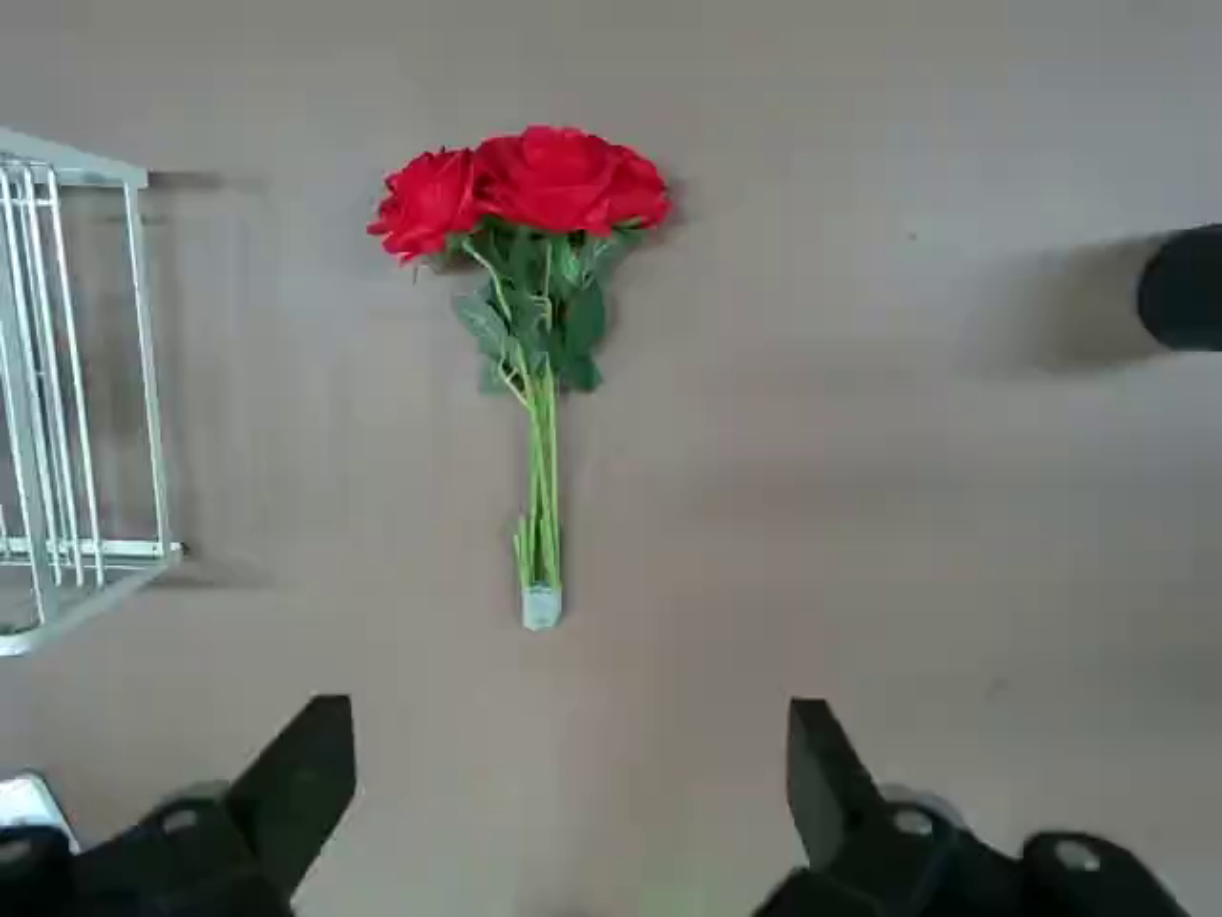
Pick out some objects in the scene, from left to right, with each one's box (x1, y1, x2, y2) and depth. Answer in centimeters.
- white wire rack: [0, 128, 181, 655], 61.4 cm
- red rose bouquet: [369, 126, 670, 629], 47.8 cm
- black cylinder: [1138, 225, 1222, 352], 54.9 cm

